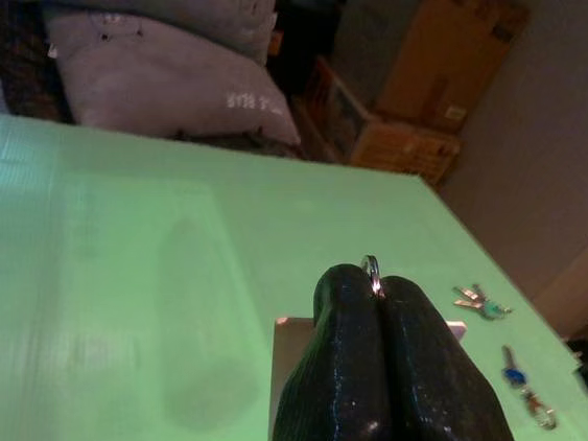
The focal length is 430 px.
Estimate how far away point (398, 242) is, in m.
0.49
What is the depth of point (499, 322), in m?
0.45
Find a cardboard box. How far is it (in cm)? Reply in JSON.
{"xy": [370, 141], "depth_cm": 101.4}
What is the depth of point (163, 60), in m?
0.66
